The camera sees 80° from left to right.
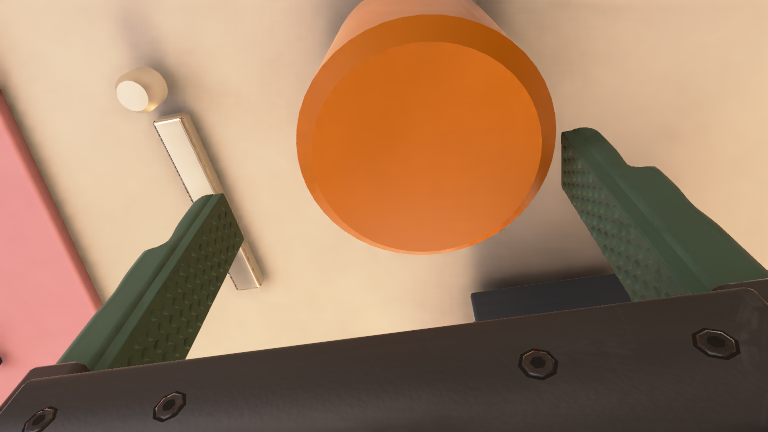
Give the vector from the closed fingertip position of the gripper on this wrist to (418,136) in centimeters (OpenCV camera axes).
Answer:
(0.7, -1.1, -3.6)

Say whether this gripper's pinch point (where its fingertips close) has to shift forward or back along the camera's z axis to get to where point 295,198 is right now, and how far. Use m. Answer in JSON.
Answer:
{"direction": "forward", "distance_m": 0.074}

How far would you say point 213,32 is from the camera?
18.5 cm

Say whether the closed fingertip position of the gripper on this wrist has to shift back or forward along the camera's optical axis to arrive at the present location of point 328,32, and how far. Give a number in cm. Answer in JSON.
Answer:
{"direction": "forward", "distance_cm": 3.2}

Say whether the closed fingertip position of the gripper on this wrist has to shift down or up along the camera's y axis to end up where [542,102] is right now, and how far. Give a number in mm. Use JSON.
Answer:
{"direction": "up", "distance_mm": 19}

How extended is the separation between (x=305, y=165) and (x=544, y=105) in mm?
64

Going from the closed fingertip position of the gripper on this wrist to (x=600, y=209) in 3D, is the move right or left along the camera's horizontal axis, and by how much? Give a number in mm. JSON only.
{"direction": "right", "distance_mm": 52}

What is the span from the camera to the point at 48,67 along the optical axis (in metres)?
0.20

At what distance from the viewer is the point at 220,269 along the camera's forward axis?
14.3 centimetres

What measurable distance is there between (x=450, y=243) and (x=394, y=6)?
0.07 m

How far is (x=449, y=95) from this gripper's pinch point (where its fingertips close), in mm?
48

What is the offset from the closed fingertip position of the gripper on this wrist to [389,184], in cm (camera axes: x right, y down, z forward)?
(0.0, 0.0, -2.8)

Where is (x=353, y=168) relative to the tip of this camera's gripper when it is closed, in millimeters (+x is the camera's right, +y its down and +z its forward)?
(-10, -4, -30)

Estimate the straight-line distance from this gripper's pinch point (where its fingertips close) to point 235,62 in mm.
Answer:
93

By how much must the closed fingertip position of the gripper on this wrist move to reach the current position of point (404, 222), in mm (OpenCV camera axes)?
(4, 11, -21)

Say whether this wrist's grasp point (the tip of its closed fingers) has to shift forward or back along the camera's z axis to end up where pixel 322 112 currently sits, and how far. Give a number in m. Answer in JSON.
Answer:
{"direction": "back", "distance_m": 0.038}

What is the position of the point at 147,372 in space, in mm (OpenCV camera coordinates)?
(-37, 24, 71)

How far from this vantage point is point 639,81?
0.19m

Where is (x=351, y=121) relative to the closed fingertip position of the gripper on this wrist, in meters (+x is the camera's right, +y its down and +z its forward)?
(-0.010, -0.015, -0.037)

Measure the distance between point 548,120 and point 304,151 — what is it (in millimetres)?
64
